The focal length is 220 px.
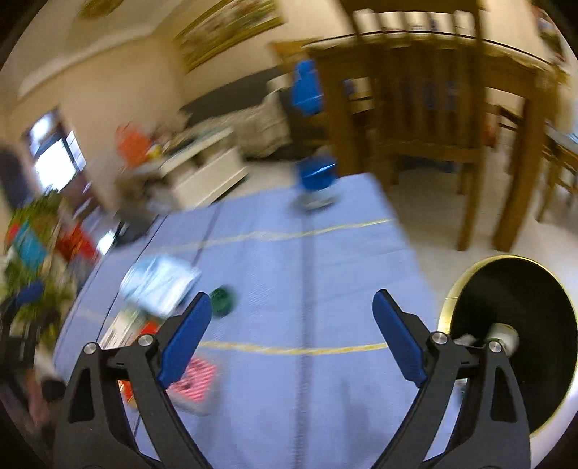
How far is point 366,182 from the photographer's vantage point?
0.348m

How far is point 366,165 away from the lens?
83.7 cm

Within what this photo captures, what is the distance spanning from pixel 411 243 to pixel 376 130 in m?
0.462

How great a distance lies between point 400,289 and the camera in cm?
18.9

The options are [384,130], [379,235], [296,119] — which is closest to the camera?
[379,235]

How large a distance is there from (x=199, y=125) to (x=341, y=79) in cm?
254.8

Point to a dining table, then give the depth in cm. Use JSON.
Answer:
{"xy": [338, 111], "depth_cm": 66.7}

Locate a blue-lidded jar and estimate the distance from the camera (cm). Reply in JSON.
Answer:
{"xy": [318, 180], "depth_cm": 29.6}

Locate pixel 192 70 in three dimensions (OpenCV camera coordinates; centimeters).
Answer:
(-149.8, -246.2, 244.9)

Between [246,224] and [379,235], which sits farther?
[246,224]

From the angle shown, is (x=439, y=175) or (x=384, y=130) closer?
(x=384, y=130)

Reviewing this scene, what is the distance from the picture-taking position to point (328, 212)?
1.017ft

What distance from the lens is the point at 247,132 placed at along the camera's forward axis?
65.85 inches

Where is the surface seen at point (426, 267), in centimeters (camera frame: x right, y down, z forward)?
(49.4, 12.7, 69.7)

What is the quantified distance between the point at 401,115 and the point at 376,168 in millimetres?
214

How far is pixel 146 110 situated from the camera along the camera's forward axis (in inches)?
101.46

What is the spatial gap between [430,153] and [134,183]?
2389 mm

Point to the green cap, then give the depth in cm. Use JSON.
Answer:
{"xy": [222, 301], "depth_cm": 21.5}

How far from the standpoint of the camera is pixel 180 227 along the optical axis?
15.42 inches

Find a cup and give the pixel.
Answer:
(504, 333)

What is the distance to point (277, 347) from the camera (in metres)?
0.177
